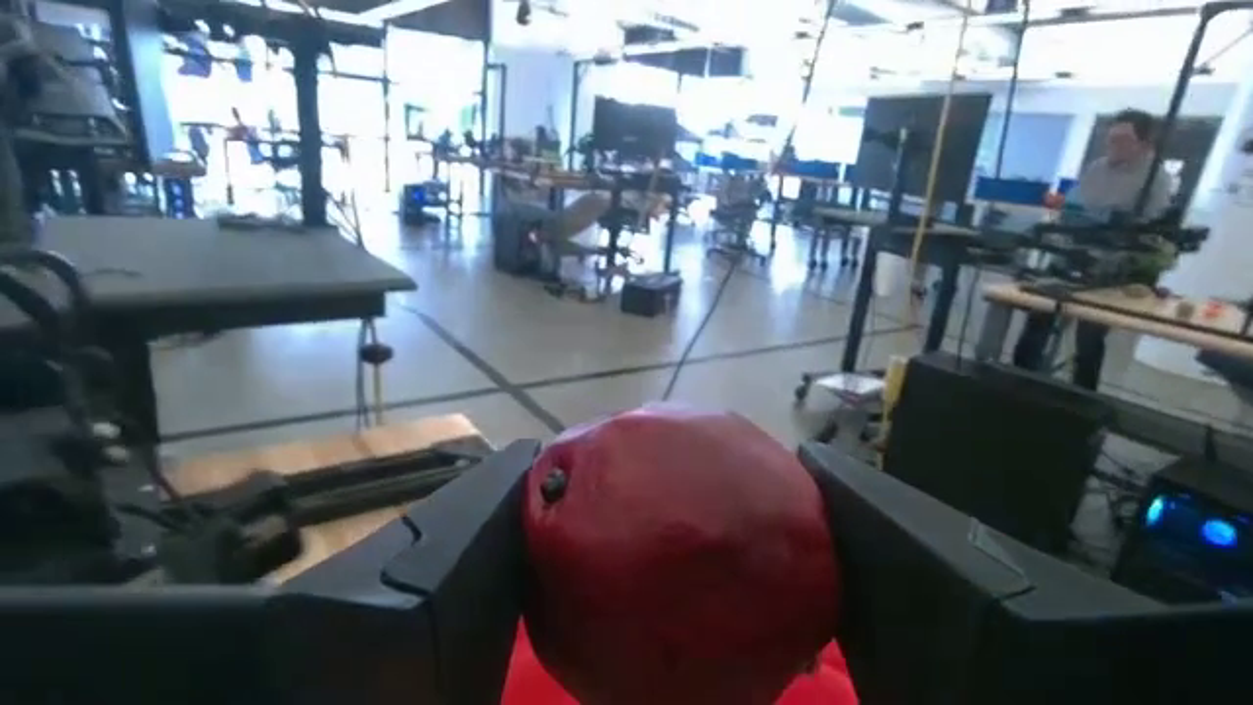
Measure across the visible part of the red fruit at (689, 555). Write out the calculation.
Real span ≈ 4.0 cm
Endpoints: (531, 555), (833, 555)
Apparent span = 833 − 531 = 302 px
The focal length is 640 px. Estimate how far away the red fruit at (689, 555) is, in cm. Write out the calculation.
Depth = focal length × real span / apparent span = 640 × 4.0 / 302 = 8.5 cm
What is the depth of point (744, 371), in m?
3.72
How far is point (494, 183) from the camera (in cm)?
546.8
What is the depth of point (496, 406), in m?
2.98
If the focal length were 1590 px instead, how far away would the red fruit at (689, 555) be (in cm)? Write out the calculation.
Depth = focal length × real span / apparent span = 1590 × 4.0 / 302 = 21.1 cm
